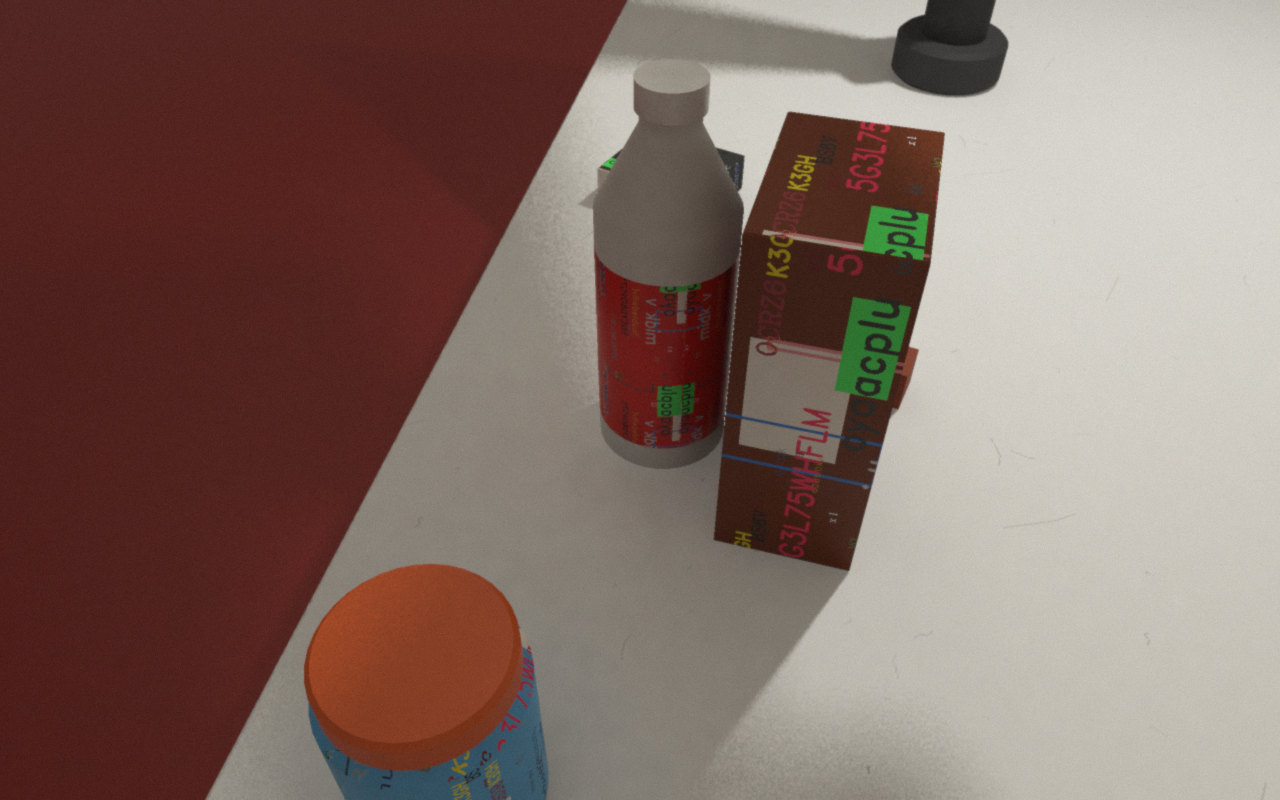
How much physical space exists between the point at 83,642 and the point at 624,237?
3.818 ft

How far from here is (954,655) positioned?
39.8cm

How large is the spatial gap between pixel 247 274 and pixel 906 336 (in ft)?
5.595

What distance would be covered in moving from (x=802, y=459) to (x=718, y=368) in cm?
7.3

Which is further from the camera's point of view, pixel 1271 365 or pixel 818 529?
pixel 1271 365

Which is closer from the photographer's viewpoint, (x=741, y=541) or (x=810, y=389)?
(x=810, y=389)

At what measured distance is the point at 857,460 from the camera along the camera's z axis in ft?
1.245

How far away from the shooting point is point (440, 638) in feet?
0.948

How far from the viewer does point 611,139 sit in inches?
28.18

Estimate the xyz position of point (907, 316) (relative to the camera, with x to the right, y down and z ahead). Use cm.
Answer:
(9.3, -2.9, 32.6)

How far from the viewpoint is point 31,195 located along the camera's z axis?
199.8 centimetres

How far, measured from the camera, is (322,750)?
283 millimetres

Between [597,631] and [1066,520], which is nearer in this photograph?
[597,631]

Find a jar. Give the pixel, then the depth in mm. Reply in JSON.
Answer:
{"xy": [426, 691], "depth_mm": 276}

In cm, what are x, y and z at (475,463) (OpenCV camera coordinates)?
(-8.3, 3.2, 47.5)

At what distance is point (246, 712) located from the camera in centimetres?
115.1

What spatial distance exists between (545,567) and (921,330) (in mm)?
269

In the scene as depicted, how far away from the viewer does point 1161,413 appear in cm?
50.3
